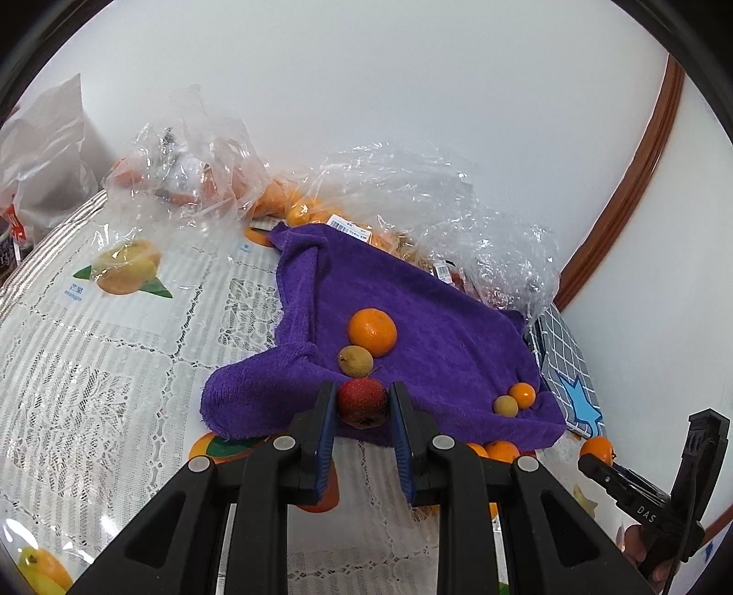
From the look of it, point column 138, row 209 is 15.6 centimeters from the camera.
From the look of it, point column 254, row 386 is 13.3 centimeters from the camera.
From the look of it, point column 511, row 155 is 41.9 centimeters from the camera.
From the look of it, point column 177, row 353 is 14.5 centimeters from the camera.
From the look of it, point column 556, row 361 is 42.9 centimeters from the camera.
From the look of it, point column 348, row 223 is 35.3 centimeters from the camera.
The distance between the lens and point column 510, row 194 is 47.5 centimeters.
